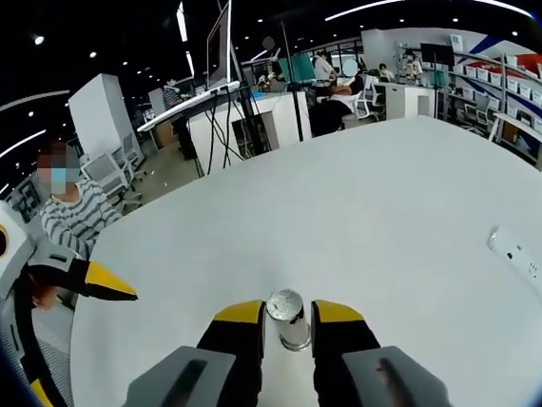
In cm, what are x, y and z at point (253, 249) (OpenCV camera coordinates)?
(-2.0, 5.2, 22.1)

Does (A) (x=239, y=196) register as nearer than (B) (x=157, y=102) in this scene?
Yes

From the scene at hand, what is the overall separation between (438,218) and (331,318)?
21.6 cm

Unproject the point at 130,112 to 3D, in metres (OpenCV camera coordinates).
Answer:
(-3.232, -2.122, 3.435)

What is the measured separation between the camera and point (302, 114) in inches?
71.28

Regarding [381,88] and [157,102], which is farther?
[157,102]

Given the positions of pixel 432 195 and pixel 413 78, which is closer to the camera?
pixel 432 195

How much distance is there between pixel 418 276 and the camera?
14.2 centimetres

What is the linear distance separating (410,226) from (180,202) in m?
0.38

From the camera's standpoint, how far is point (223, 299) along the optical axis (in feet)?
0.57

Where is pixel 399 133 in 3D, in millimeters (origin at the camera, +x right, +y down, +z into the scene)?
(348, -196, 443)

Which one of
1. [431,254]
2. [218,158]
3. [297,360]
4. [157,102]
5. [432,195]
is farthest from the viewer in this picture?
[157,102]

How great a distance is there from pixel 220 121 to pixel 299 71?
0.84 m

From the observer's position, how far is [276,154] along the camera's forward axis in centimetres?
44.2

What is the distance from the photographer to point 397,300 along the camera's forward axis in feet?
0.43

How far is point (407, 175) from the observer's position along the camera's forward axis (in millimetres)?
277

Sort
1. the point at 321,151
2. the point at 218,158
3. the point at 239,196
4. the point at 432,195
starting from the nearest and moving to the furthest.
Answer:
the point at 432,195, the point at 239,196, the point at 321,151, the point at 218,158

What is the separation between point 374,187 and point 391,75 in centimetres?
461.0

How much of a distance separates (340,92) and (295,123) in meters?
0.78

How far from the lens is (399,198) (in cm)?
23.7

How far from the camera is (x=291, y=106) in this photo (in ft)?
5.67

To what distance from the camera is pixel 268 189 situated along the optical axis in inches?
12.67

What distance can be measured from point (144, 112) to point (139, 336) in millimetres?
5003
